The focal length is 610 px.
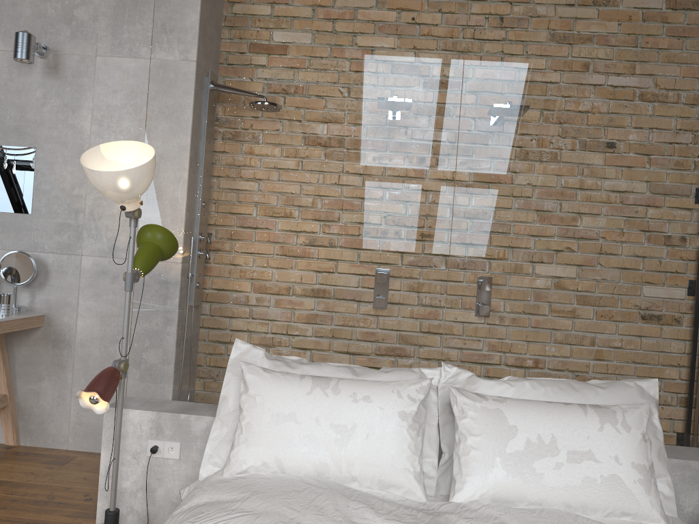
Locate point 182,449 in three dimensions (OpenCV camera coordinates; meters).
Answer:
(-0.70, 0.78, 2.53)

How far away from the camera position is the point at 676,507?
240 cm

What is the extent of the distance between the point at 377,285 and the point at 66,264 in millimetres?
1876

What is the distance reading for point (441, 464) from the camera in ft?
7.45

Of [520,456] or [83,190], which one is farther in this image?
[83,190]

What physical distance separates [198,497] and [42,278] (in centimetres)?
204

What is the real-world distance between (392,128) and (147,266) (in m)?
1.20

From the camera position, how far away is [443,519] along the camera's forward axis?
1.88m

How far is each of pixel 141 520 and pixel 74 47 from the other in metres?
2.55

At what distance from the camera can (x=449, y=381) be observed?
244 centimetres

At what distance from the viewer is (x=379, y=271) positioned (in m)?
2.68

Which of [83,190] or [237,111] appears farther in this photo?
[83,190]

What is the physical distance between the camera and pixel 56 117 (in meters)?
3.43

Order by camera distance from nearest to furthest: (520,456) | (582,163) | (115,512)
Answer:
(520,456) → (115,512) → (582,163)

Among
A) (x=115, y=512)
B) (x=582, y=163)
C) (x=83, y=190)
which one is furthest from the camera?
(x=83, y=190)

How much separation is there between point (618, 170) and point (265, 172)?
1540 mm

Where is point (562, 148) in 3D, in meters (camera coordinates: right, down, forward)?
(0.93, -0.49, 2.63)

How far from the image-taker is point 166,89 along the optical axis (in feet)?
9.00

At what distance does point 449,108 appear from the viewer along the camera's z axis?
2.67 m

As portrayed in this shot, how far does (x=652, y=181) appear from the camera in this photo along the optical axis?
2.61 meters

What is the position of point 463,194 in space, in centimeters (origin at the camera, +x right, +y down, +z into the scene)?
(50, -30, 266)

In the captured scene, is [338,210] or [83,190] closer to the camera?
[338,210]

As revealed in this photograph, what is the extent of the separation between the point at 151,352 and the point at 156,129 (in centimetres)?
101
